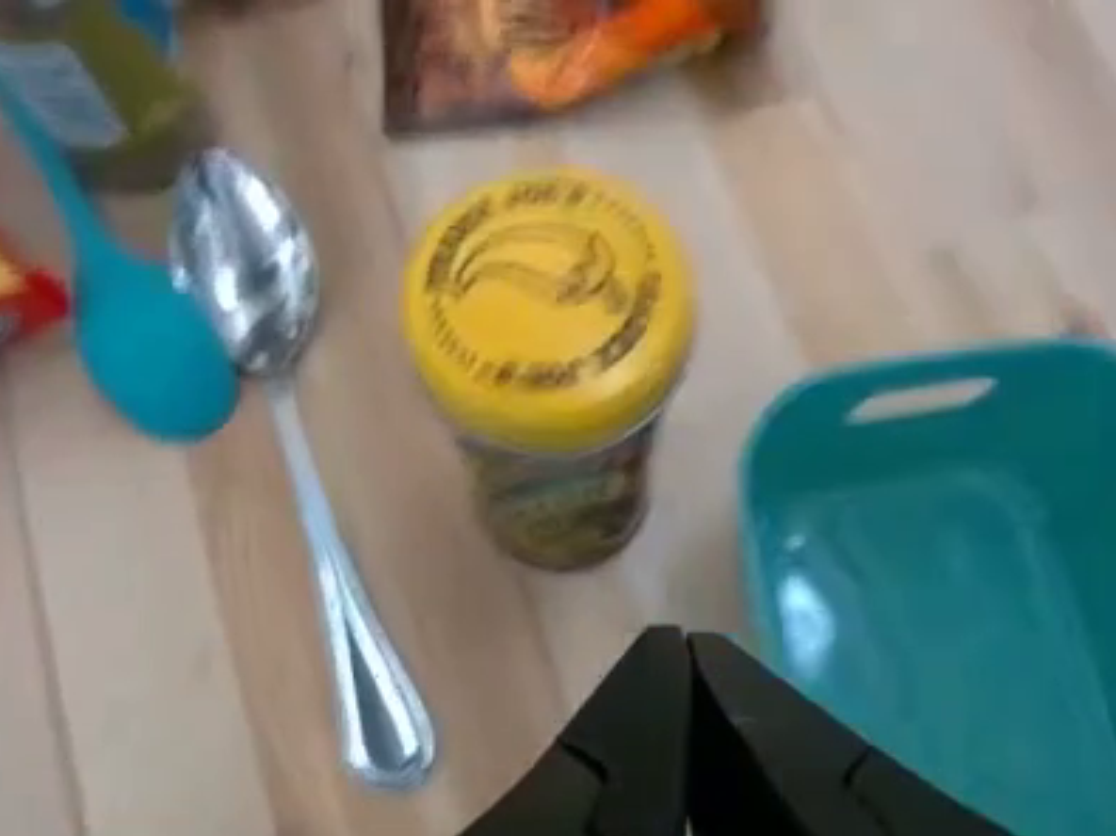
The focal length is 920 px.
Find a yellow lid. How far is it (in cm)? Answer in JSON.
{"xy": [549, 297], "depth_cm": 15.0}
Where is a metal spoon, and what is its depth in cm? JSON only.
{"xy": [241, 244], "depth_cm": 25.2}
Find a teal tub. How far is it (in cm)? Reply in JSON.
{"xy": [970, 617], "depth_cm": 24.6}
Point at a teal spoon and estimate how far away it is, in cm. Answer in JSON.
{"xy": [153, 351], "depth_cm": 25.1}
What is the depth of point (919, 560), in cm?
24.9
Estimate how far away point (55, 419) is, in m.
0.26
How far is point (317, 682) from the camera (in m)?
0.24
